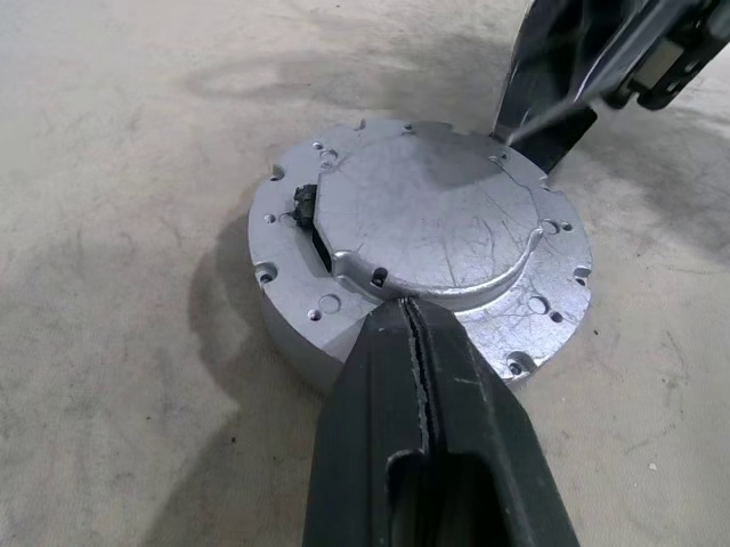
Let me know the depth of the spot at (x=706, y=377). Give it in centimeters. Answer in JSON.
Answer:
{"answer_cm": 15}
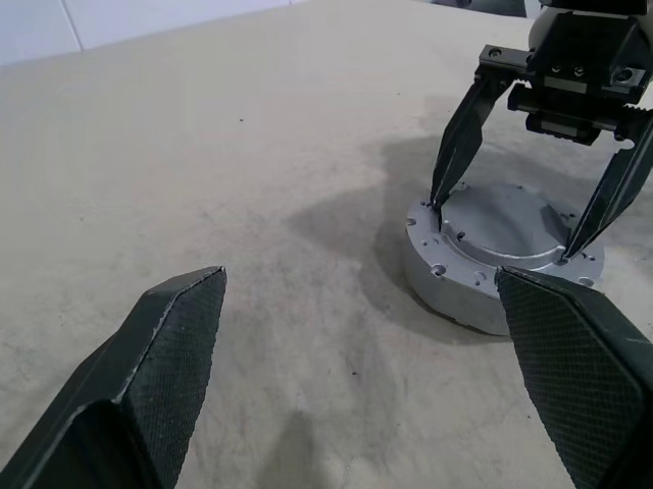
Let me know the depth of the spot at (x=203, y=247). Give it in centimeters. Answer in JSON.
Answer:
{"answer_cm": 26}
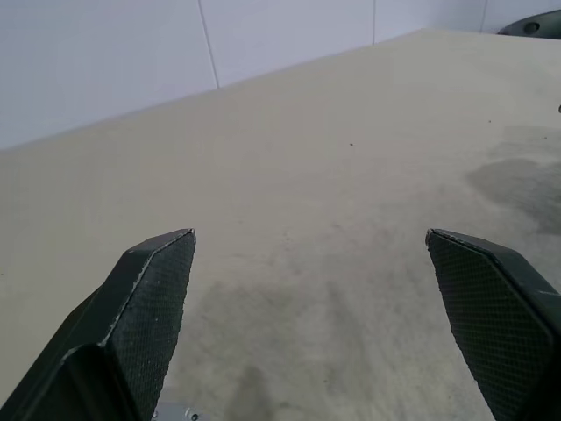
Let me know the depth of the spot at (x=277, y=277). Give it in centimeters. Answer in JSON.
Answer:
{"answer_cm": 25}
